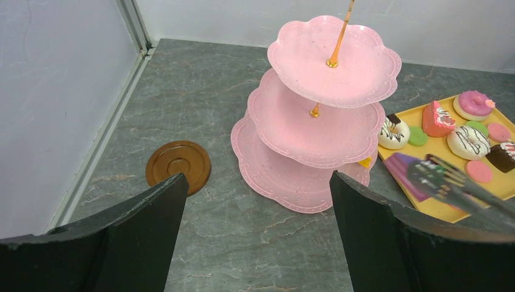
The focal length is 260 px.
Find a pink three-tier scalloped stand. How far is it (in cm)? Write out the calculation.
Position in the image: (310, 121)
Edge pixels: (248, 103), (377, 145)
Span in the image = √((377 - 248)² + (145 - 103)²) = 136 px
Physical span ≈ 19.4 cm
Depth = focal length · physical span / span in the image = 260 · 19.4 / 136 = 37.1 cm
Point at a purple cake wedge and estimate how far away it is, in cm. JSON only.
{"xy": [404, 173], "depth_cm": 36.5}
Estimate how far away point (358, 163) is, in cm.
46.8
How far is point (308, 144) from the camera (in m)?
0.376
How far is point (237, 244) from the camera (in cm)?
39.6
